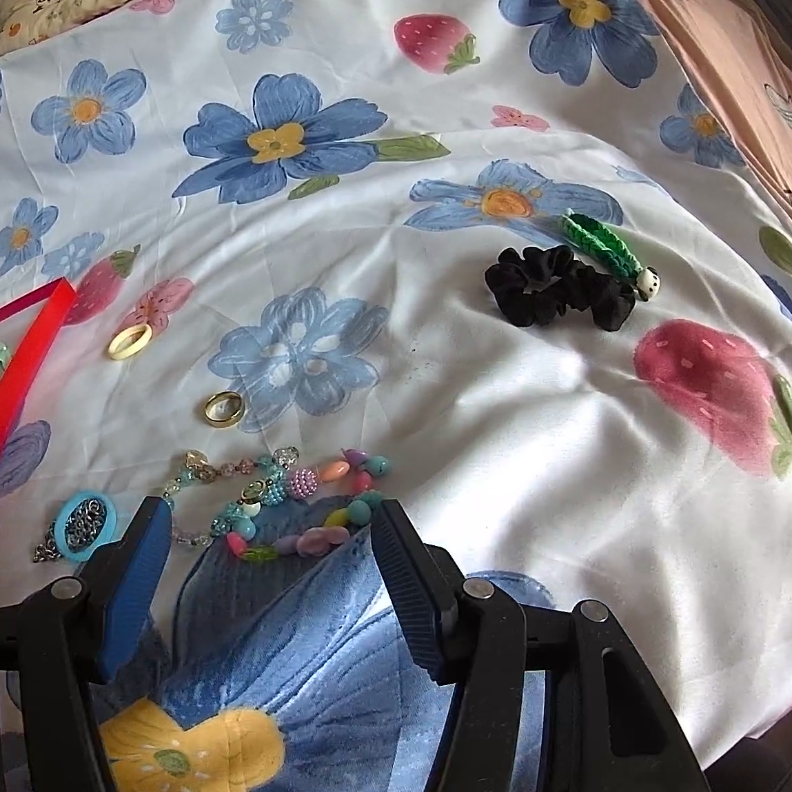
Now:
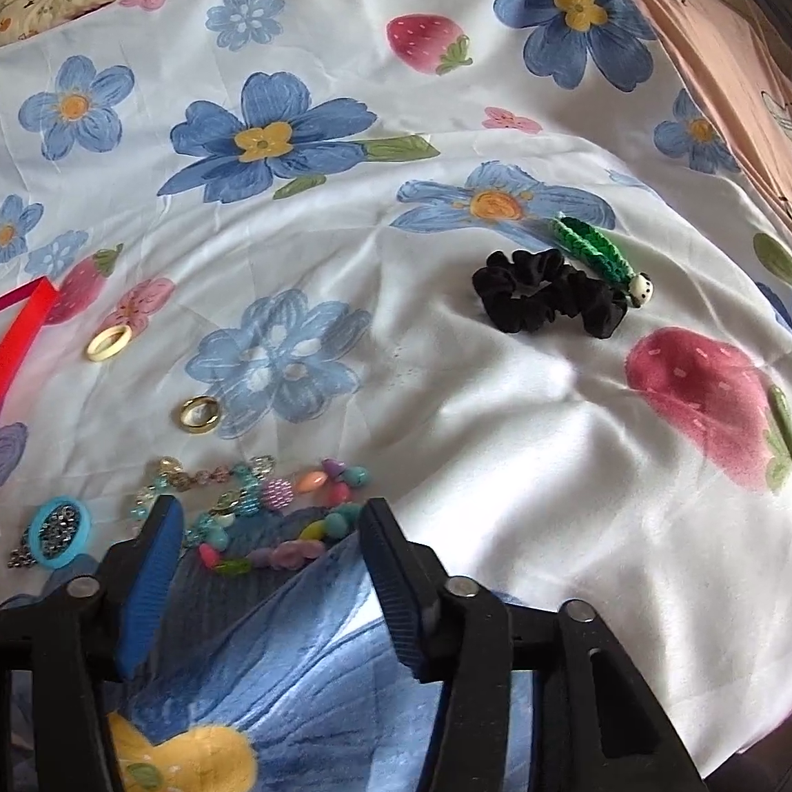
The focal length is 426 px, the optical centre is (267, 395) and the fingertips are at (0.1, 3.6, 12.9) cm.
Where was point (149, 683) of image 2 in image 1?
[179, 668]
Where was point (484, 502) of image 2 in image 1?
[500, 487]
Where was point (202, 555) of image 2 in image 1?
[230, 544]
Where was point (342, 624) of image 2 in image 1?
[368, 606]
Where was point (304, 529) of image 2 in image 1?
[329, 516]
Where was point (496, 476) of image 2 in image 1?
[511, 463]
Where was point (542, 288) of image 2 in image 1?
[553, 283]
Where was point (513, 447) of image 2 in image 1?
[527, 435]
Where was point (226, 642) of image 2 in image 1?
[255, 626]
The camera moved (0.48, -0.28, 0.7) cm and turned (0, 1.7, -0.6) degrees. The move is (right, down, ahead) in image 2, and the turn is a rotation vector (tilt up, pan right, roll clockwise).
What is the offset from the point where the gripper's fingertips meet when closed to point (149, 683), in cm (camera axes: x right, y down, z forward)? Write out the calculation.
Match in image 1: (179, 668)
Lens distortion: too large to triangulate
Depth ~ 11.6 cm
Right of the camera ~ -4.0 cm
Down from the camera ~ 9.8 cm
From the fingertips = (right, down, depth) - fingertips = (-4.0, 9.8, 11.6) - (0.1, 3.6, 12.9) = (-4.1, 6.2, -1.3) cm
Would closing now pinch that exact spot? no
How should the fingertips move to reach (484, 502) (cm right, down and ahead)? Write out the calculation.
Match in image 1: (500, 487)
Lens distortion: significant, but it mostly cancels in the depth
With the camera's turn undone = (500, 487) rotated by (0, -1.7, 0.6) degrees = (483, 488)
Disparity in y = 488 - 502 = -14 px
Pixels from centre = 488 - 395 = 93 px
Depth = (focal length * move down - pixels from centre * move ahead) / disparity = (426 * (-0.28) - 93 * 0.7) / (-14) = (-119.28 - 65.1) / (-14) = -184.38 / (-14) = 13.2 cm
Right of the camera ~ 7.7 cm
Down from the camera ~ 3.7 cm
From the fingertips = (right, down, depth) - fingertips = (7.7, 3.7, 13.2) - (0.1, 3.6, 12.9) = (7.6, 0.1, 0.3) cm
Would closing now pinch that exact spot? no
